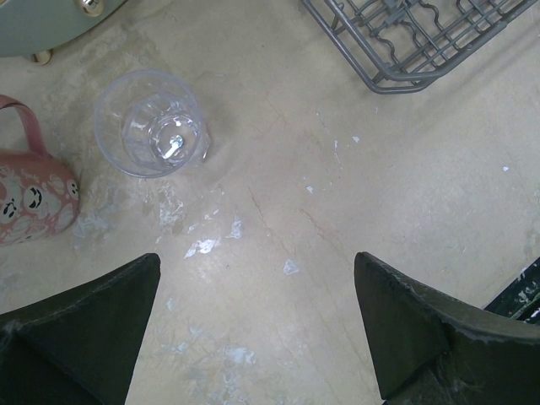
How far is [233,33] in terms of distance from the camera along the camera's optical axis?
339 millimetres

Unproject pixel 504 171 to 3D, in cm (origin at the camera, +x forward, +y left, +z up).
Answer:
(34.9, -24.8, 3.6)

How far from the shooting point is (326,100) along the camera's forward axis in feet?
1.126

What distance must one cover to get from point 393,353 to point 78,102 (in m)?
0.372

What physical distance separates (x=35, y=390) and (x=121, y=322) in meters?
0.039

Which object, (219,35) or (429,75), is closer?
(429,75)

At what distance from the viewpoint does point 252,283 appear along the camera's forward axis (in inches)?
13.75

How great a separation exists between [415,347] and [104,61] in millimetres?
380

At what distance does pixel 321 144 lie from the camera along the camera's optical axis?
0.345 meters

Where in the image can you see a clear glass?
(152, 133)

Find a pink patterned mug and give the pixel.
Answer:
[29, 190]

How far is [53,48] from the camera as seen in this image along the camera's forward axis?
0.337 metres

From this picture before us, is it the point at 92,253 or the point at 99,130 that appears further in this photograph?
the point at 92,253

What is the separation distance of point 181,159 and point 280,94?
0.123m

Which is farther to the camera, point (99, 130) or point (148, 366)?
point (148, 366)

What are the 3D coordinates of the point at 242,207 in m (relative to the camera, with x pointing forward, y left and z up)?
(0.346, 0.033, -0.002)

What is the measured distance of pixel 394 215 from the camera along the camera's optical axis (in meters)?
0.349

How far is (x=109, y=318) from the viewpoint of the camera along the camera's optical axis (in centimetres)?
10.1

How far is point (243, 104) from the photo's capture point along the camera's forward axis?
1.122 feet
